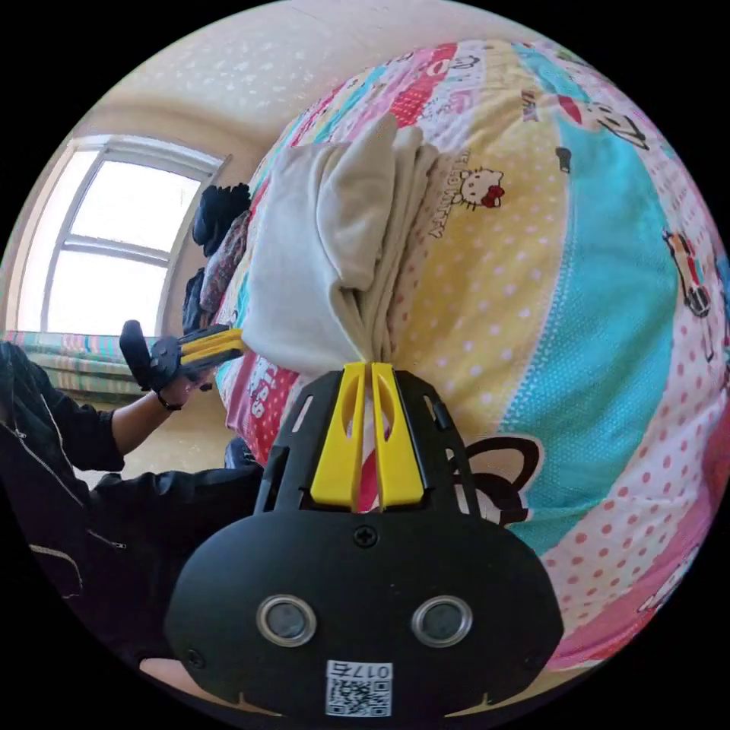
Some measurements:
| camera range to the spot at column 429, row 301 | 6.4 inches. |
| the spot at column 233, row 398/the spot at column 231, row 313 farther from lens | The spot at column 231, row 313. |
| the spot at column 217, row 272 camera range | 23.4 inches. |
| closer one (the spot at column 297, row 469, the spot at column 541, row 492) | The spot at column 297, row 469. |
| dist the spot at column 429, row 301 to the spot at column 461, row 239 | 2.4 inches. |
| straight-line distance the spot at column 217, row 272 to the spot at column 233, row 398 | 20.9 inches. |
